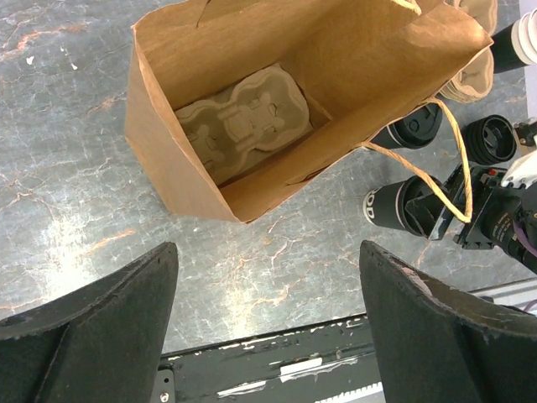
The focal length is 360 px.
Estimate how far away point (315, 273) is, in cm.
57.0
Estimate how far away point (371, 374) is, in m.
0.596
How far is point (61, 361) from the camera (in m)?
0.066
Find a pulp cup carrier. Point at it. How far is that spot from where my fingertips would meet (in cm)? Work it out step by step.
Where the fingertips would meet: at (266, 248), depth ≈ 14.9 cm
Pulp cup carrier: at (246, 122), depth ≈ 49.6 cm
Forward = object depth - fingertip depth = 49.6 - 14.9 = 34.7 cm
Right of the fingertips ≈ -3.3 cm
Down from the fingertips ≈ -12.7 cm
Straight-line distance = sqrt(forward^2 + right^2 + down^2) = sqrt(34.7^2 + (-3.3)^2 + (-12.7)^2) = 37.1 cm
